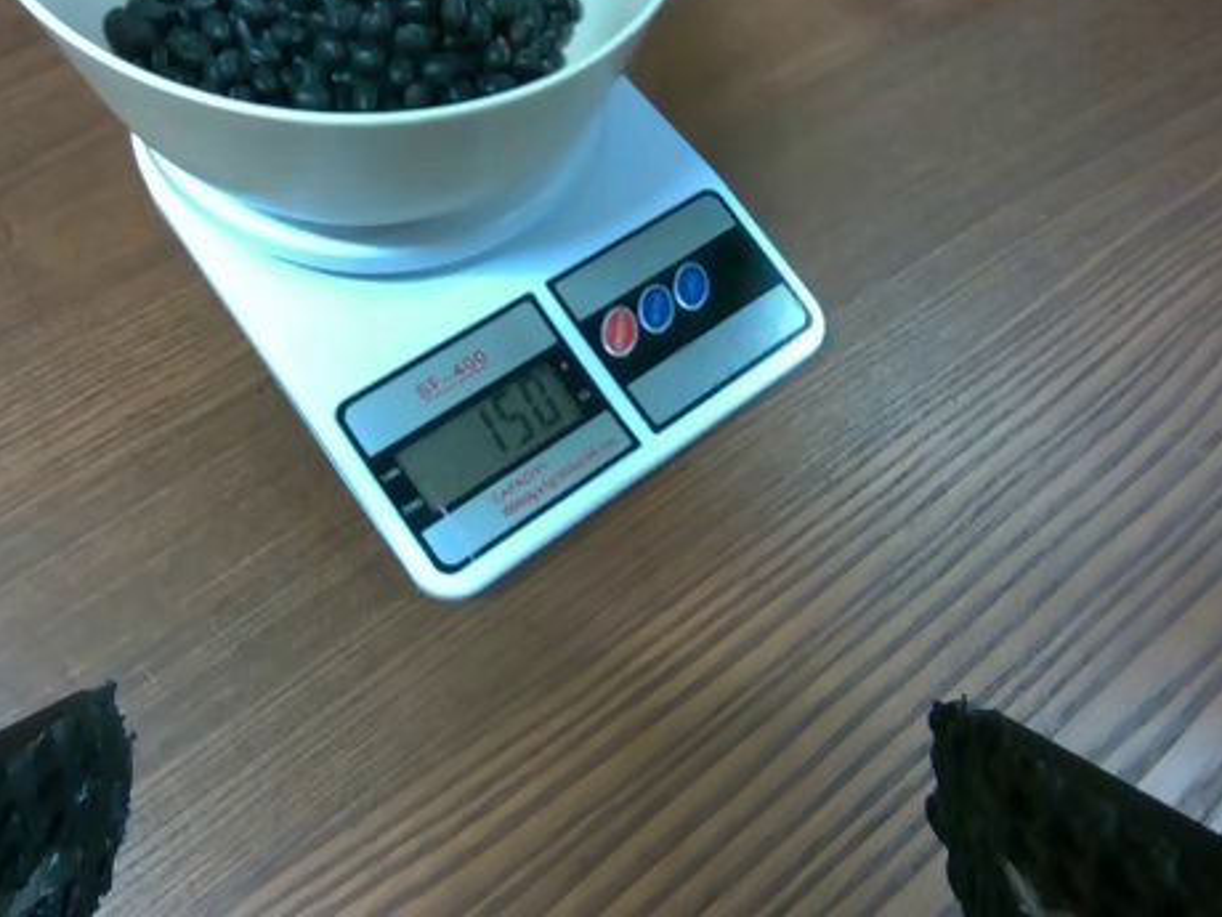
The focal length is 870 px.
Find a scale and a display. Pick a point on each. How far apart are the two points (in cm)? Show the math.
Scale: pixel (508, 346), depth ~ 24.8 cm
Display: pixel (527, 413), depth ~ 24.4 cm
Offset across the image ~ 2.0 cm
Depth offset = 24.8 - 24.4 = 0.4 cm
Straight-line distance = sqrt(offset across the image**2 + depth offset**2) = sqrt(2.0**2 + 0.4**2) = 2.0 cm
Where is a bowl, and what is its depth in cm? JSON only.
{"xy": [325, 168], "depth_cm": 18.5}
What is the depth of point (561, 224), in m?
0.263
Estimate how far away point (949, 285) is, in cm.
30.3
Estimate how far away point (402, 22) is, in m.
0.235
